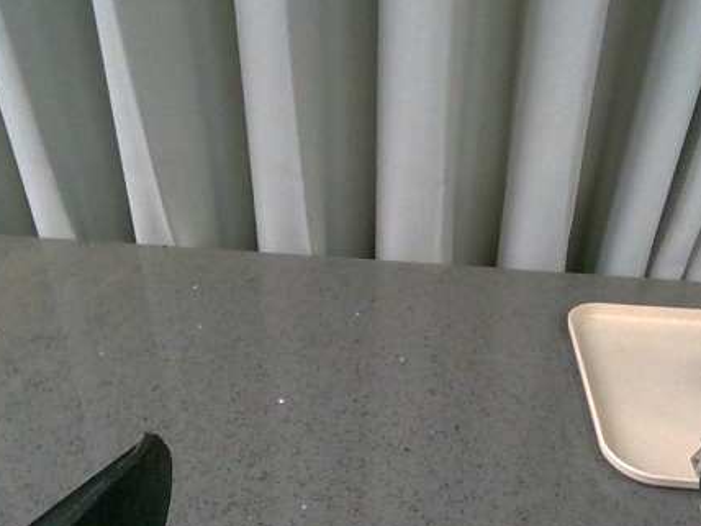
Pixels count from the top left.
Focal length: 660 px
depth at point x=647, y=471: 43.0 centimeters
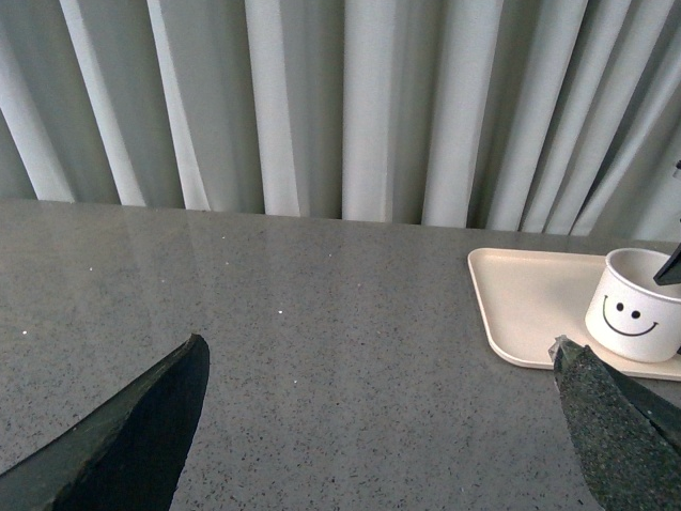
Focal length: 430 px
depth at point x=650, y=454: 7.1 centimeters
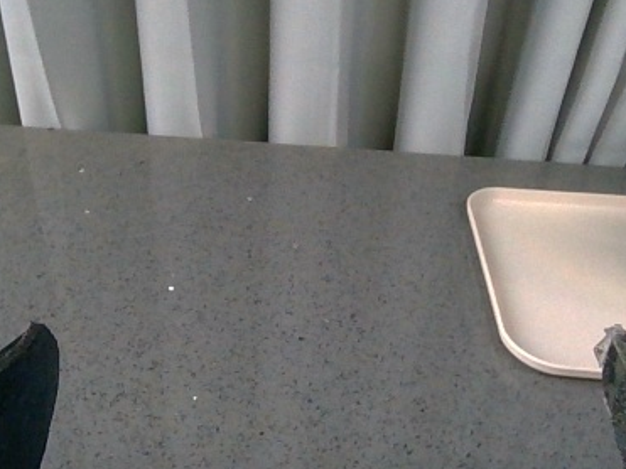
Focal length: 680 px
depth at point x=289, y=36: 65.0 centimeters
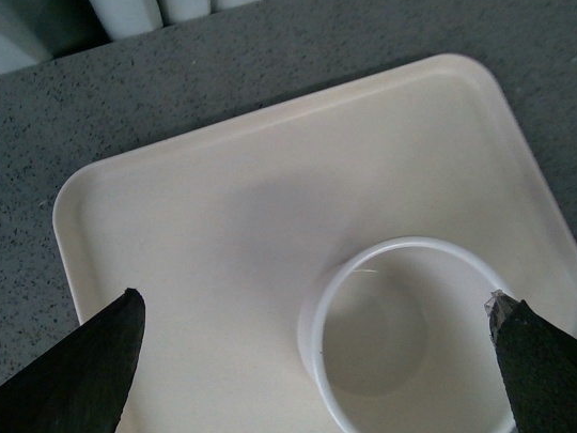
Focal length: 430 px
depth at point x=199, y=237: 25.4 centimeters
